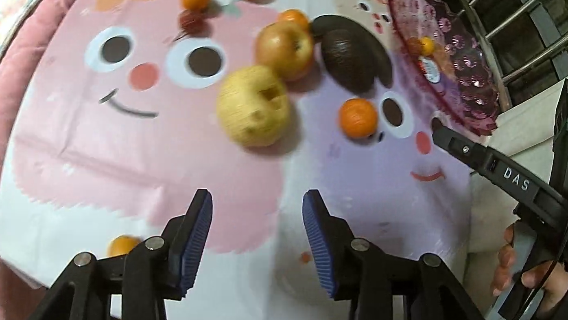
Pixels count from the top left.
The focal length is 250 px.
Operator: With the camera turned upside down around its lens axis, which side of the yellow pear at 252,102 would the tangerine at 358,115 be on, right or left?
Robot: left
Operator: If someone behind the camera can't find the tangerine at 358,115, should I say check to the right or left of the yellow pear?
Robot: right
